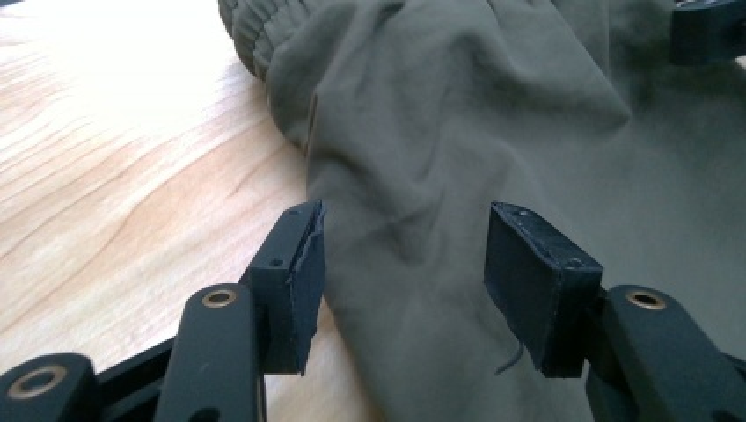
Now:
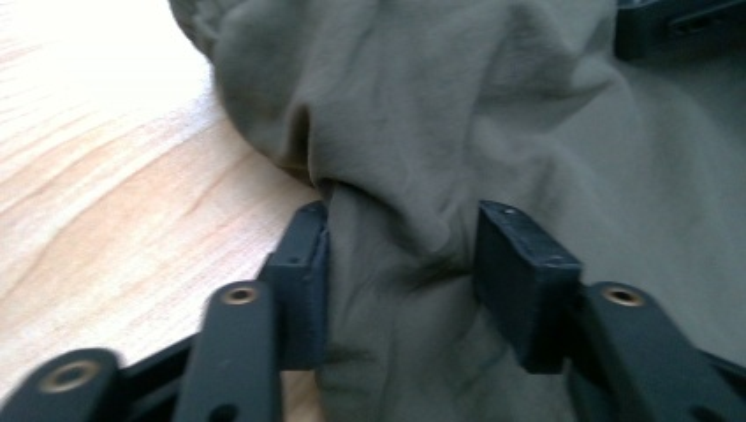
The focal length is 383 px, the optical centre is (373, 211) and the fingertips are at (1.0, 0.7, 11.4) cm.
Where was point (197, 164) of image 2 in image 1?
[237, 158]
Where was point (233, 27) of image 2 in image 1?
[280, 58]
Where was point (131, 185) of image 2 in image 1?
[187, 173]
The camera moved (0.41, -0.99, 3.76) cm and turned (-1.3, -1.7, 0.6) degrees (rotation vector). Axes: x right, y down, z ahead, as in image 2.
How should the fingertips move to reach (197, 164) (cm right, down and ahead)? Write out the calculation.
Match in image 1: (237, 158)
Lens distortion: small
Corrected for the turn = (237, 158) rotated by (1.3, 1.7, -0.6) degrees = (249, 151)
Parallax in x = 249 - 197 = 52 px
Pixels from centre = 249 - 373 = -124 px
Depth = (focal length · move right - pixels from centre · move ahead) / parallax = (383 · 0.41 - (-124) · 3.76) / 52 = (157.03 - (-466.24)) / 52 = 623.27 / 52 = 12.0 cm
Right of the camera = (x - centre x) · depth / focal length = (197 - 373) · 12.0 / 383 = -5.5 cm
Down from the camera = (y - centre y) · depth / focal length = (164 - 211) · 12.0 / 383 = -1.5 cm
From the fingertips = (right, down, depth) - fingertips = (-5.5, -1.5, 12.0) - (1.0, 0.7, 11.4) = (-6.5, -2.2, 0.6) cm
If I closed now, would that point be between the fingertips? no
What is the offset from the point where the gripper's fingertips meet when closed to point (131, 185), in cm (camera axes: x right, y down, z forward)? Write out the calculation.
Match in image 1: (187, 173)
Lens distortion: small
Corrected for the turn = (187, 173) rotated by (1.3, 1.7, -0.6) degrees = (200, 167)
Parallax in x = 200 - 131 = 69 px
Pixels from centre = 200 - 373 = -173 px
Depth = (focal length · move right - pixels from centre · move ahead) / parallax = (383 · 0.41 - (-173) · 3.76) / 69 = (157.03 - (-650.48)) / 69 = 807.51 / 69 = 11.7 cm
Right of the camera = (x - centre x) · depth / focal length = (131 - 373) · 11.7 / 383 = -7.4 cm
Down from the camera = (y - centre y) · depth / focal length = (185 - 211) · 11.7 / 383 = -0.8 cm
From the fingertips = (right, down, depth) - fingertips = (-7.4, -0.8, 11.7) - (1.0, 0.7, 11.4) = (-8.4, -1.5, 0.3) cm
If I closed now, would that point be between the fingertips? no
